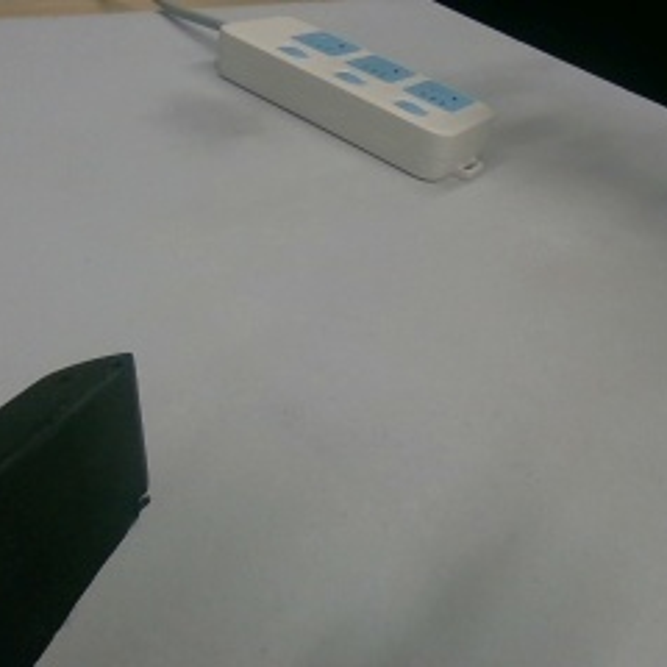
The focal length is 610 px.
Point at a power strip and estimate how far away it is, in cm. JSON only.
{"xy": [396, 112], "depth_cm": 31.8}
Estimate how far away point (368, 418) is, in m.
0.199
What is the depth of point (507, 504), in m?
0.186
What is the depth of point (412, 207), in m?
0.306
